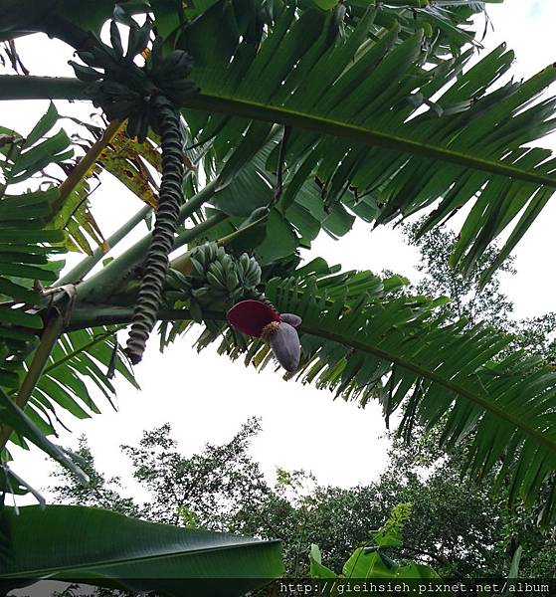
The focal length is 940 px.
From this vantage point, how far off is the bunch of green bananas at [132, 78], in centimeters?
approx. 290.3cm
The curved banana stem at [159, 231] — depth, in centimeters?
approx. 262.5cm
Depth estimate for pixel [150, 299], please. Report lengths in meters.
approx. 2.496m
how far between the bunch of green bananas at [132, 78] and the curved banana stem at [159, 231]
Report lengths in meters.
approx. 0.576m
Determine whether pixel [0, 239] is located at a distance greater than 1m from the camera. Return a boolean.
true
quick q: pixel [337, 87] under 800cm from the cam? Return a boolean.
true
